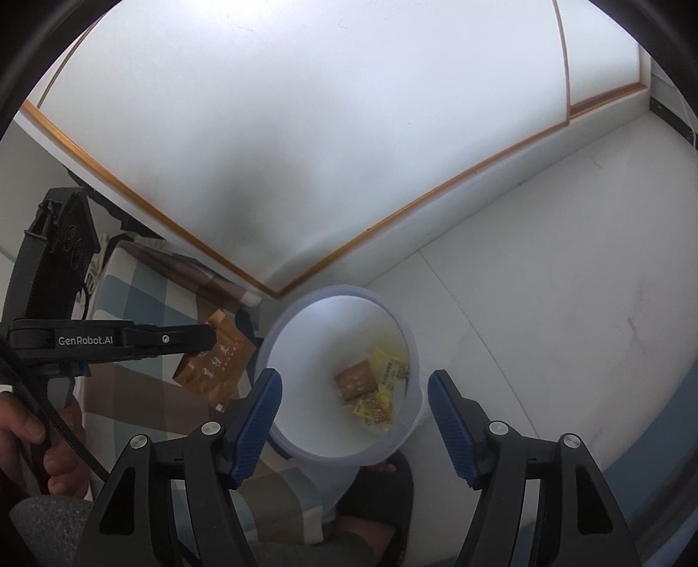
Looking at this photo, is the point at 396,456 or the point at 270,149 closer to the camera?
the point at 270,149

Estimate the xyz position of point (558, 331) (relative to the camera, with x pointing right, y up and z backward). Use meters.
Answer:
(0.360, -0.075, -0.355)

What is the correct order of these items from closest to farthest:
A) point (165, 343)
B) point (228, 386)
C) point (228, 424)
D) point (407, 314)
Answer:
1. point (228, 424)
2. point (165, 343)
3. point (228, 386)
4. point (407, 314)

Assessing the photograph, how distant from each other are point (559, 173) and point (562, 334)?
400 mm

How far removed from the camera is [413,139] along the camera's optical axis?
35.5 cm

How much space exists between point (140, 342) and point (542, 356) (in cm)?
51.1

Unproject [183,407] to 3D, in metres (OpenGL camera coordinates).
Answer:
(-0.195, -0.140, -0.247)

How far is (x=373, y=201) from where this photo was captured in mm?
424

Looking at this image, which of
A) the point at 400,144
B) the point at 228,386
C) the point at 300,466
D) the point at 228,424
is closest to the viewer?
the point at 228,424

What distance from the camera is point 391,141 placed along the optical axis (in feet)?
1.147

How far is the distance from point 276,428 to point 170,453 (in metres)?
0.250

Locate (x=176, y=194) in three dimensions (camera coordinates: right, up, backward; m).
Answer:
(-0.226, 0.121, -0.288)

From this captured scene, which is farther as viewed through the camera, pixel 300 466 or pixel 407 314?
pixel 407 314

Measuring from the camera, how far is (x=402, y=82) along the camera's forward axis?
27.9 centimetres

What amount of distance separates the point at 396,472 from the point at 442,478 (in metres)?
0.081

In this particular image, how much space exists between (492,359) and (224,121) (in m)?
0.524

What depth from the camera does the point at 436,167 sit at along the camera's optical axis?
40.8 centimetres

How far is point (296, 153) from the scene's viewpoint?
319 millimetres

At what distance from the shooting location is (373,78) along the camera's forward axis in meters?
0.268

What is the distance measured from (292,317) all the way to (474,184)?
16.02 inches

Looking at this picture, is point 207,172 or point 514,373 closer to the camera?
point 207,172

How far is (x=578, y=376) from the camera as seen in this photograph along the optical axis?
303 millimetres

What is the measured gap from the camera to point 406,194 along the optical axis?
43.5 cm
